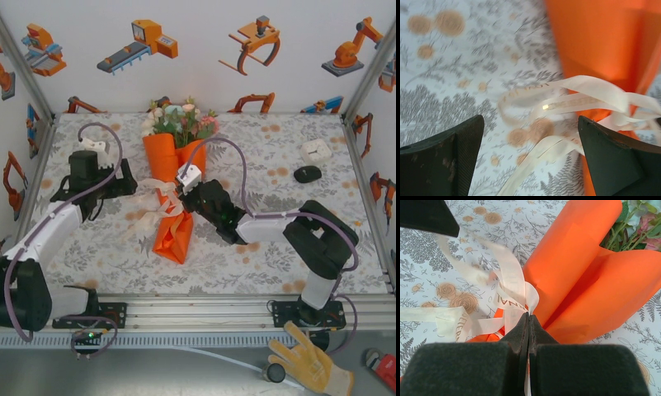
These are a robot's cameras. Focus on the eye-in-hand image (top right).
Give me the range from the camera to the orange paper-cone bouquet @ (604, 36).
0.205 m.
Could you work out how far sideways the hand must move to line up with the orange paper-cone bouquet @ (604, 36)?
Right 0.095 m.
